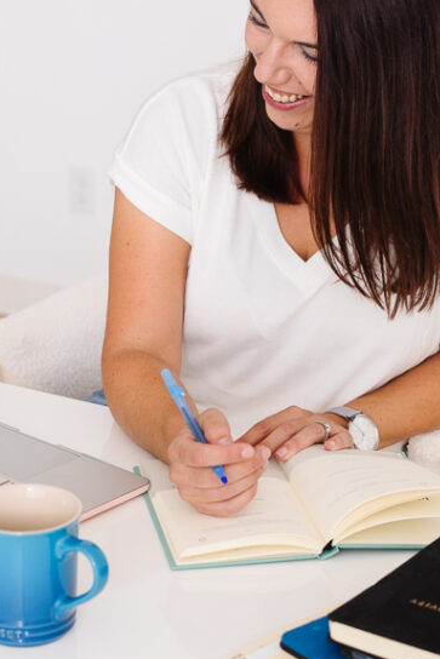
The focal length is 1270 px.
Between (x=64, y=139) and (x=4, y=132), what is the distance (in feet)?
0.67

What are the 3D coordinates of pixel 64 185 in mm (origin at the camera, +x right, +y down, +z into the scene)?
(-423, -391, 3447)

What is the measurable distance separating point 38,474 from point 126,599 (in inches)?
8.6

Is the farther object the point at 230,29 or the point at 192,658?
the point at 230,29

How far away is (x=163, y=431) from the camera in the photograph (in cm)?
128

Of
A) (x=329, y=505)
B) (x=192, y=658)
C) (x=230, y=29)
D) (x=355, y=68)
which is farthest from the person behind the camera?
(x=230, y=29)

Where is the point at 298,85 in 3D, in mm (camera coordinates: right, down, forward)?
(90, -278, 1434)

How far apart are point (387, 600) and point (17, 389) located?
0.61m

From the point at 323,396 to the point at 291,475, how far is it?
41 cm

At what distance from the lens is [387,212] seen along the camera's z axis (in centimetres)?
149

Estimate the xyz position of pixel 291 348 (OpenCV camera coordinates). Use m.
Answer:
(0.09, 0.02, 1.61)

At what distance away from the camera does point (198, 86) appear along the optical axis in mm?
1630

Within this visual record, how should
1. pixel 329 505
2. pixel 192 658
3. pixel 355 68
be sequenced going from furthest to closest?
pixel 355 68 → pixel 329 505 → pixel 192 658

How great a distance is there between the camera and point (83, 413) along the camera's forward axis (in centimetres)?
139

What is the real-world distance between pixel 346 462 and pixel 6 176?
2488 millimetres

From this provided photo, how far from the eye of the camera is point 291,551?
43.1 inches

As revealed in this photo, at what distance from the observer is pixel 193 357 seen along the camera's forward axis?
1.67 metres

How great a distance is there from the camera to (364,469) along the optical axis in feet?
3.92

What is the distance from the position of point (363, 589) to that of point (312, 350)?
23.4 inches

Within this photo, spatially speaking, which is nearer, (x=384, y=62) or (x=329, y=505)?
(x=329, y=505)

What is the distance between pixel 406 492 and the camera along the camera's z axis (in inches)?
44.9

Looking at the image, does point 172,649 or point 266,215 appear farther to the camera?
point 266,215

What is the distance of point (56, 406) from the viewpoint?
4.57 ft
